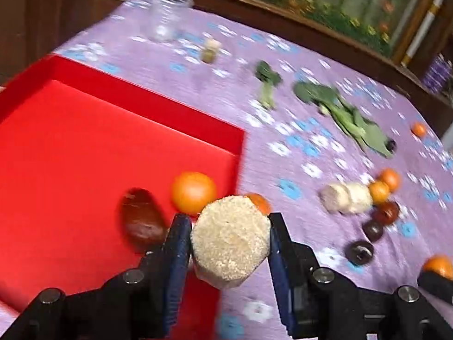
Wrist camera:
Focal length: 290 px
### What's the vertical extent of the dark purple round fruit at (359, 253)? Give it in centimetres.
It's 2.0 centimeters tall.

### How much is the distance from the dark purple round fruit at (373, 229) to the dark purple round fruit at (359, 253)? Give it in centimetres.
Roughly 4.4 centimeters.

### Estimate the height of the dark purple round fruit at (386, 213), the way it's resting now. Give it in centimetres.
I'd say 2.6 centimeters.

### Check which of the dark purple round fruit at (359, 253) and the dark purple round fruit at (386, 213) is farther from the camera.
The farther one is the dark purple round fruit at (386, 213).

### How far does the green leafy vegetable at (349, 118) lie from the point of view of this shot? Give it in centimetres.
The camera is 46.2 centimeters from the green leafy vegetable at (349, 118).

